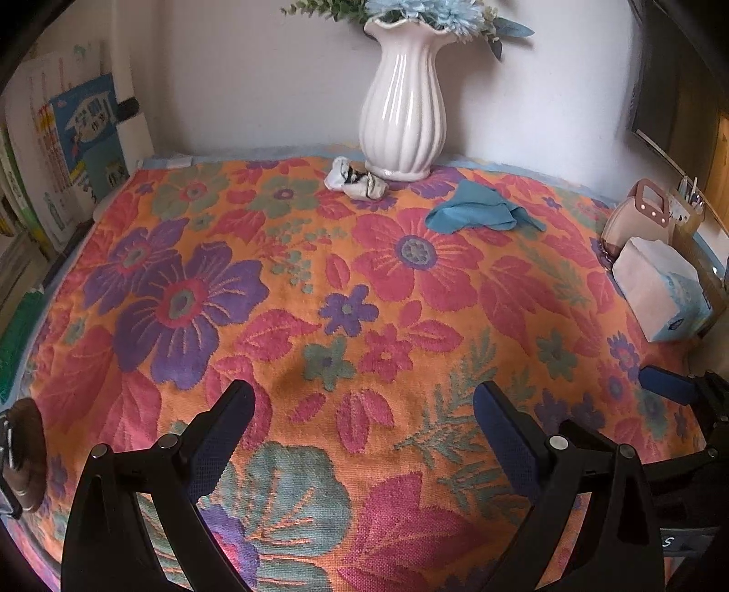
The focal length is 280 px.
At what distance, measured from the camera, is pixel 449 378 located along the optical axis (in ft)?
0.438

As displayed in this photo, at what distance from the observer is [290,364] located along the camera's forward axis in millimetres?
136

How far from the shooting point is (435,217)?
21.6 cm

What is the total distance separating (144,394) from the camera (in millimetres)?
114

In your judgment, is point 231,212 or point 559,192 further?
point 559,192

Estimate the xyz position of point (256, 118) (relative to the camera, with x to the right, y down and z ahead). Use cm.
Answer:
(-14.8, -26.3, 31.2)

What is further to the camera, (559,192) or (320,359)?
(559,192)

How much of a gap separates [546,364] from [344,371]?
0.392 ft

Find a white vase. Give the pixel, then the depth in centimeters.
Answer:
[401, 99], 20.4 centimeters

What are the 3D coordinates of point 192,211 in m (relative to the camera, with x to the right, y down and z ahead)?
(-0.163, -0.090, 0.225)

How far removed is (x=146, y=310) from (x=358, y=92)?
1.151 feet

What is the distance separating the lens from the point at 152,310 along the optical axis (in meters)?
0.150

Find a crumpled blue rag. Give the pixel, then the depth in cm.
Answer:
(478, 211), 21.2 cm

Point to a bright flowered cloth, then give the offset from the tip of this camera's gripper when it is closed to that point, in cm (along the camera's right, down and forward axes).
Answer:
(373,291), offset (0.8, -4.2, 3.9)

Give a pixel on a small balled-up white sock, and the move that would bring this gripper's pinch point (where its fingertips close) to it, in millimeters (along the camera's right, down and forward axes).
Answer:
(352, 180), offset (-7, -141, 95)

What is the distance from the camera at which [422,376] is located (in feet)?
0.440

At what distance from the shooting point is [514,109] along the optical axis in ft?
0.974

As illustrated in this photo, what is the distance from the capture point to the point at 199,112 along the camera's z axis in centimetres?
28.7

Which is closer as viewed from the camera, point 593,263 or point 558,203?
point 593,263

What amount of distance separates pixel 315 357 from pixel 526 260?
0.596ft

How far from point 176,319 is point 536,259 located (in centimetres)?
27.4
